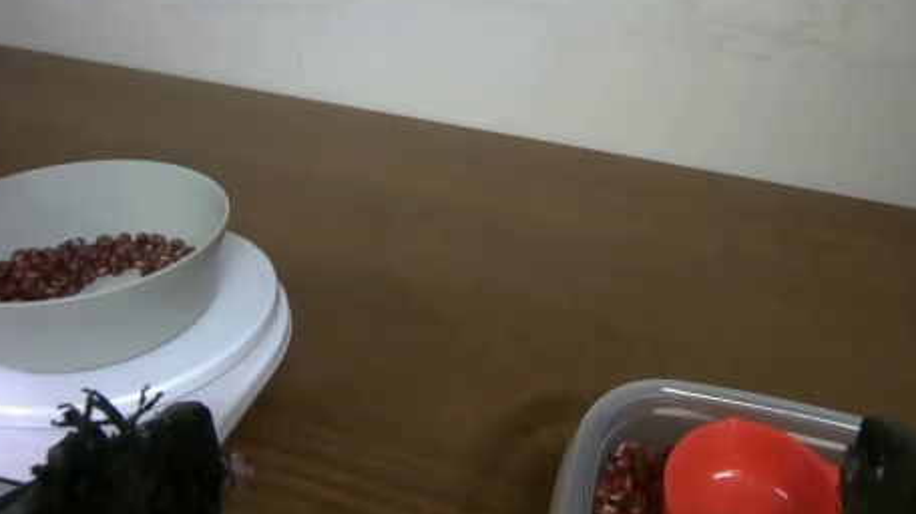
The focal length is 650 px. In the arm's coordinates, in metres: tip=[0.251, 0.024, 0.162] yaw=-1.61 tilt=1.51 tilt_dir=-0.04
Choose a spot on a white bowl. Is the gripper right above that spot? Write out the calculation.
White bowl: at (89, 201)
Going straight down, the gripper lands: below the picture
Gap right in the picture ≈ -0.224 m
Gap up in the picture ≈ 0.223 m
Picture right, in the arm's axes = (cos(yaw), sin(yaw)) = (cos(-1.61), sin(-1.61)) = (-0.039, -0.999)
Picture up, in the arm's axes = (-sin(yaw), cos(yaw)) = (0.999, -0.039)
Move = gap right × picture right + gap up × picture up = -0.224 × (-0.039, -0.999) + 0.223 × (0.999, -0.039) = (0.232, 0.215) m
Goal = tip + move = (0.251, 0.024) + (0.232, 0.215) = (0.483, 0.239) m
Length of the move = √(0.232² + 0.215²) = 0.316 m
Lined up (within 0.02 m)? 0.316 ≥ 0.02, so no
